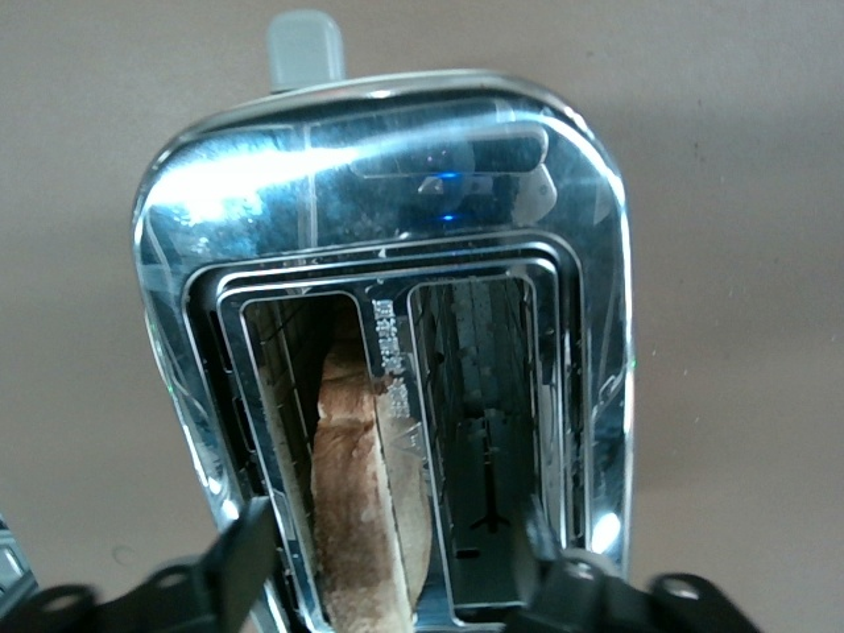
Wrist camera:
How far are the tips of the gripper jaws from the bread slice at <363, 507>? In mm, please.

Close to 22mm.

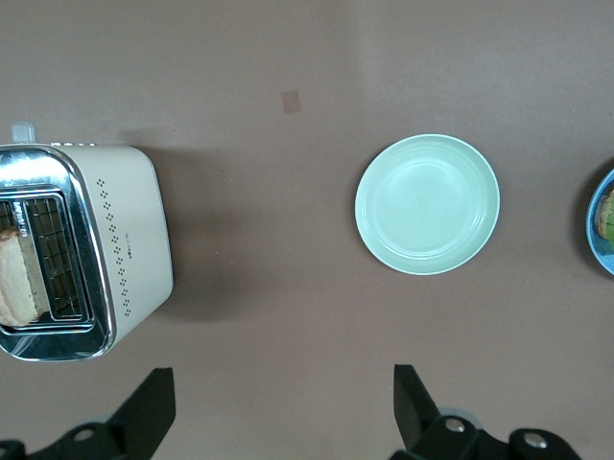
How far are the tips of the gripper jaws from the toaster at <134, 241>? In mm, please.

Close to 374mm.

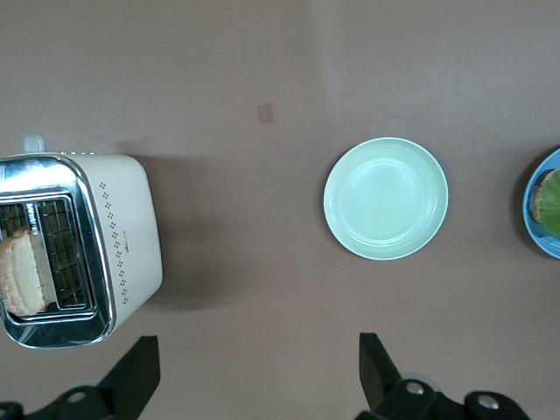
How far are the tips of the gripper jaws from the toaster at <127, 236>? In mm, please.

Close to 372mm.

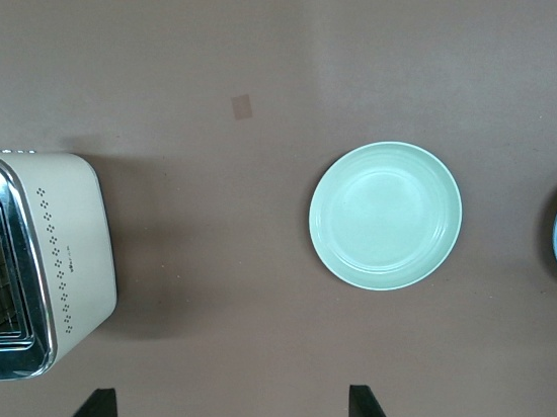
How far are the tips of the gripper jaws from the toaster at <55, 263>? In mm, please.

Close to 341mm.

